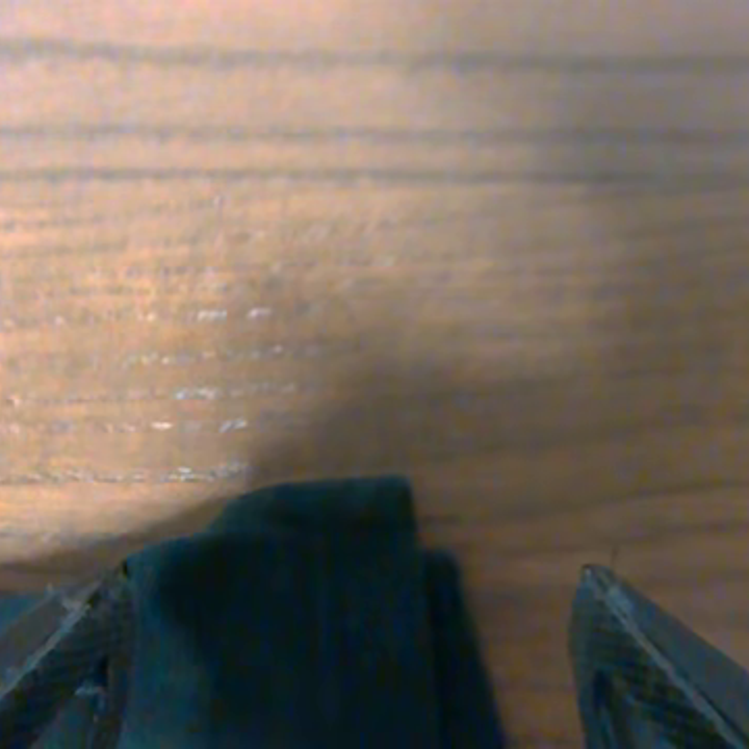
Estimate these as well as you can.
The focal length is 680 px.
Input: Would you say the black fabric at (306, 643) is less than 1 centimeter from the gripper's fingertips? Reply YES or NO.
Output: NO.
